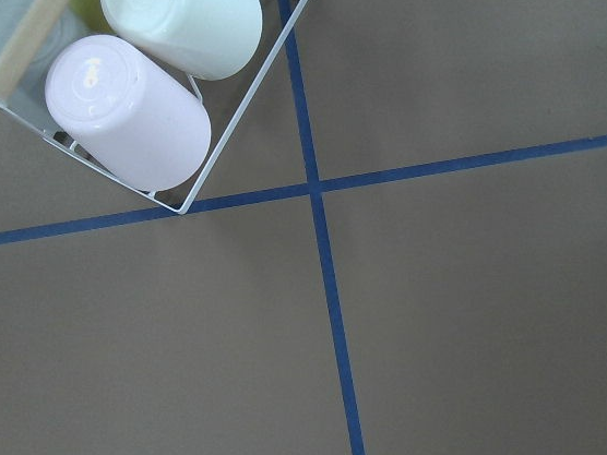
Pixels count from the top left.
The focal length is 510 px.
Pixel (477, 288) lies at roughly 409 mm from the camera.
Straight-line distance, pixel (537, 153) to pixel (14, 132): 439 mm.
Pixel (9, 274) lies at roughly 418 mm from the camera.
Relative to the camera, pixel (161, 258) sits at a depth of 417 mm.
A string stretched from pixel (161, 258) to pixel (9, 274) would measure 126 mm.
